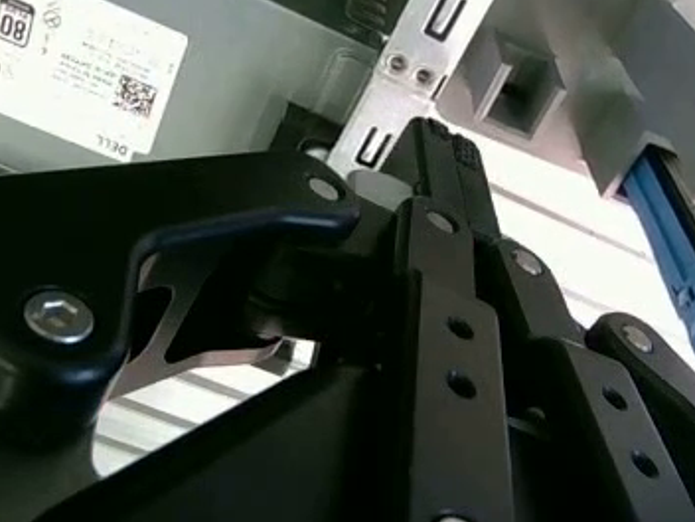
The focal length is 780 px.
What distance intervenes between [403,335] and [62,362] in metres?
0.037

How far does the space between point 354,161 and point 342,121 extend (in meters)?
0.014

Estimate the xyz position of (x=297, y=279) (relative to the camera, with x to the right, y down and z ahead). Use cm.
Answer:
(-0.7, 0.2, 11.0)

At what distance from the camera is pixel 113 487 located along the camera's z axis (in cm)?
6.6

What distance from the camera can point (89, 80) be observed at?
20.5cm

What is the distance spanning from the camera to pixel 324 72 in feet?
0.653

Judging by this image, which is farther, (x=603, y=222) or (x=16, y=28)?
(x=603, y=222)

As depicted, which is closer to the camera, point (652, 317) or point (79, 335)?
point (79, 335)

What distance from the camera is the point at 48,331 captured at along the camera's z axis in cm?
7.3

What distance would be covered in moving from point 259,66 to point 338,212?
0.101 metres

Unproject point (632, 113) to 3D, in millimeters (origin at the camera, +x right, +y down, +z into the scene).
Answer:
(127, -66, 341)

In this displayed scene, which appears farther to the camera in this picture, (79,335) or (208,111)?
(208,111)

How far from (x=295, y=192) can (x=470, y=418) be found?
4.5 cm

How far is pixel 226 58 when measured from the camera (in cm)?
19.9

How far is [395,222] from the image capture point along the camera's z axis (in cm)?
12.3

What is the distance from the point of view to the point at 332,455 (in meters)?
0.078

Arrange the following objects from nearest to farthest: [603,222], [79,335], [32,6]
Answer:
1. [79,335]
2. [32,6]
3. [603,222]

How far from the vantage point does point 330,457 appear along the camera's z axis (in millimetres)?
77

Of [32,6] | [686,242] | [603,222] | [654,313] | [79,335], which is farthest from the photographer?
[654,313]

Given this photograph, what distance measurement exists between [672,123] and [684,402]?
0.606ft

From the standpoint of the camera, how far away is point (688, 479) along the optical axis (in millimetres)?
101

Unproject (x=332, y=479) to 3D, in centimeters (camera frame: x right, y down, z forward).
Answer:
(-0.1, 2.0, 7.5)

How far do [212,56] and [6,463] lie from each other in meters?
0.146
